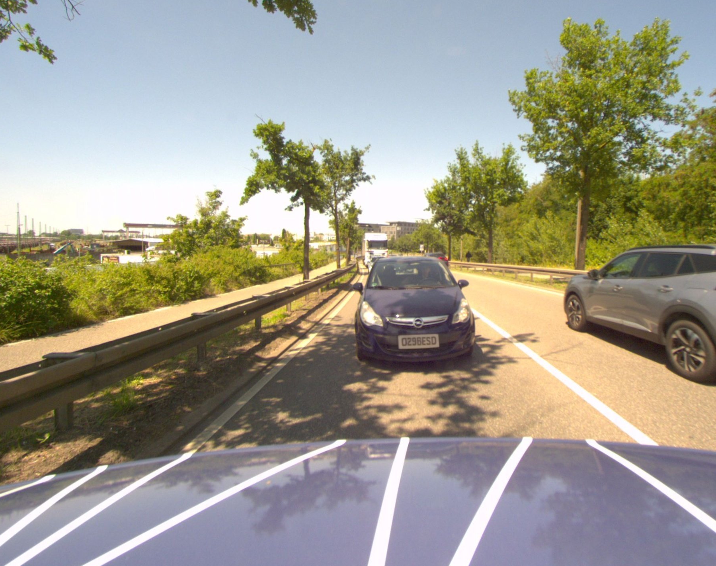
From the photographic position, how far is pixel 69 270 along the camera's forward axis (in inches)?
366

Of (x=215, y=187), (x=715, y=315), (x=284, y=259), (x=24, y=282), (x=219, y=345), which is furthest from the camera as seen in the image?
(x=284, y=259)

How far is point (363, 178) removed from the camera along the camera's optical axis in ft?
84.1

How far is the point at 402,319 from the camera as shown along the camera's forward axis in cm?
473

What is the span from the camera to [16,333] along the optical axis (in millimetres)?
7165

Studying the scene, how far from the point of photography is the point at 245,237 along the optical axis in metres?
21.5

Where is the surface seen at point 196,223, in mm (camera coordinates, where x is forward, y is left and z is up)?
(20031, 8220, 3183)

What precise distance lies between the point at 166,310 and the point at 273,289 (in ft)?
20.1

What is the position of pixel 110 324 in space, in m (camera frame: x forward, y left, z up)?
(8.64, 5.20, -0.85)

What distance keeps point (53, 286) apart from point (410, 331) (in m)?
6.83

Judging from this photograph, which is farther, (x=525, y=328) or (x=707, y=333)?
(x=525, y=328)

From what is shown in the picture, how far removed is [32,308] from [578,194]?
15201 mm

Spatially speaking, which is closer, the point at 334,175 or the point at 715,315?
the point at 715,315

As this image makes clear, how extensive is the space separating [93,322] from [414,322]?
7227 mm

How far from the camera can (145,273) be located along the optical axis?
10.5 meters

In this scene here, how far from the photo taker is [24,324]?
275 inches

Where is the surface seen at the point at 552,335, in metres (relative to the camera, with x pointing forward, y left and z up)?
(6.57, -3.75, -1.01)

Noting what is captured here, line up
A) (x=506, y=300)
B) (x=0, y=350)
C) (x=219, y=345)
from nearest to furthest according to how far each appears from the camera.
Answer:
(x=219, y=345)
(x=0, y=350)
(x=506, y=300)

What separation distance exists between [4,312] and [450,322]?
275 inches

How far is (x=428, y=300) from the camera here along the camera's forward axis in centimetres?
523

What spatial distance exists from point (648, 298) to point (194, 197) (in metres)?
21.0

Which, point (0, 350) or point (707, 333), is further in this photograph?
point (0, 350)

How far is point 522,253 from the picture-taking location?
128 ft
